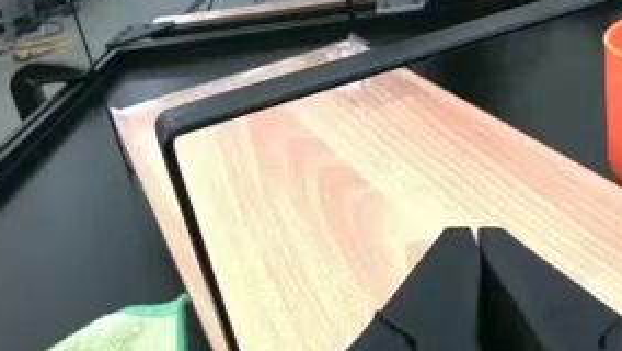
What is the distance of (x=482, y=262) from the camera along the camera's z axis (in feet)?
0.299

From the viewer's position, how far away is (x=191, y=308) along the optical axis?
360 millimetres

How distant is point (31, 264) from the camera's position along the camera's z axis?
0.473 meters

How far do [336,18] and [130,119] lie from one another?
30.1 cm

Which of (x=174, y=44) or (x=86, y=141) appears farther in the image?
(x=174, y=44)

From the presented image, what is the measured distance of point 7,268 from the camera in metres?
0.474

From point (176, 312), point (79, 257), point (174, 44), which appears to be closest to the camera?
point (176, 312)

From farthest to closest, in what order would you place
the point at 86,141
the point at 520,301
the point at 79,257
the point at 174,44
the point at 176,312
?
the point at 174,44, the point at 86,141, the point at 79,257, the point at 176,312, the point at 520,301

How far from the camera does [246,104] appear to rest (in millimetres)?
135

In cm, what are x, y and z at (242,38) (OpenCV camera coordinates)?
(-7.1, -14.6, 76.6)

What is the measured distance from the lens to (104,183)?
0.553 meters

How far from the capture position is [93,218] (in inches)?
20.02

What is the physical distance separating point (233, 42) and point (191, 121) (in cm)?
65.2

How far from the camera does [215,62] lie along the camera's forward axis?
74.8 centimetres

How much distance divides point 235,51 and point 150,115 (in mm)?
244

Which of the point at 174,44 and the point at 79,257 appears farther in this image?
the point at 174,44

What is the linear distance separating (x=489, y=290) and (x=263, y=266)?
0.259 m

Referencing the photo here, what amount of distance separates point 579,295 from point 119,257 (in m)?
0.410

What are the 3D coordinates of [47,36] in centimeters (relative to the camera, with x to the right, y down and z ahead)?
(-136.7, -73.6, 390.5)

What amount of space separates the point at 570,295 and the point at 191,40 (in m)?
0.742

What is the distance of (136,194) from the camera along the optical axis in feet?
1.733

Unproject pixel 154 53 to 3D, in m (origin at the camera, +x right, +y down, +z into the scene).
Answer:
(-0.166, -0.132, 0.791)

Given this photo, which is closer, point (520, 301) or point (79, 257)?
point (520, 301)
